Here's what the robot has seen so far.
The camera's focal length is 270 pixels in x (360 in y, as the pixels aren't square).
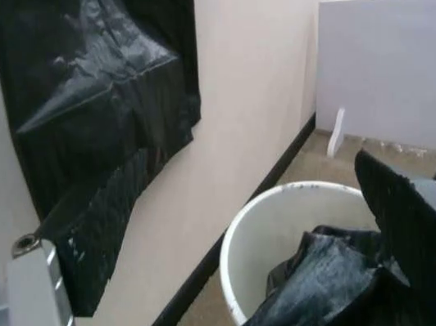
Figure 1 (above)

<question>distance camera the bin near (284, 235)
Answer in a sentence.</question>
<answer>Seen from the camera, the bin near (284, 235) lies at a depth of 46.5 centimetres.</answer>
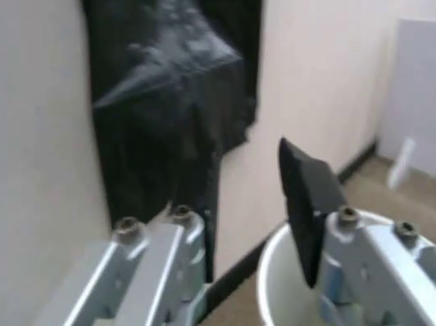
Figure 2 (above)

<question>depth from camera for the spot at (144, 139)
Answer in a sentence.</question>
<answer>Along the camera's viewing axis, the spot at (144, 139) is 32.6 centimetres out.</answer>
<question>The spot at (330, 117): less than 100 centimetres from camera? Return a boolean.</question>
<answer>true</answer>
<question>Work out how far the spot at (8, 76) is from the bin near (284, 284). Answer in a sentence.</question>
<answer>distance from the spot at (8, 76) to the bin near (284, 284) is roughly 40.8 centimetres</answer>
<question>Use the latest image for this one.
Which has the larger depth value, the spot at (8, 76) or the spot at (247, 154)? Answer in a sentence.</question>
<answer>Between the spot at (8, 76) and the spot at (247, 154), the one lying at greater depth is the spot at (247, 154).</answer>
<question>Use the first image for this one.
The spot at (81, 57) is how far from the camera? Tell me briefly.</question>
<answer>The depth of the spot at (81, 57) is 30.8 centimetres.</answer>
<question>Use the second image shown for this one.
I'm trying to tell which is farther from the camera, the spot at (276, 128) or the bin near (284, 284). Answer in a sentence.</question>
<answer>Looking at the spot at (276, 128) and the bin near (284, 284), the one further back is the spot at (276, 128).</answer>
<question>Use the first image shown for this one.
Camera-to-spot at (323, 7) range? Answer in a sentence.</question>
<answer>The spot at (323, 7) lies at roughly 103.2 centimetres from the camera.</answer>
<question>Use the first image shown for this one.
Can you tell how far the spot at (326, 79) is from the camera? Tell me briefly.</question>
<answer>The scene depth at the spot at (326, 79) is 111.6 centimetres.</answer>
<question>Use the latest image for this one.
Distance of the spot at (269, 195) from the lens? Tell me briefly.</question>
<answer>The spot at (269, 195) is at a depth of 68.6 centimetres.</answer>
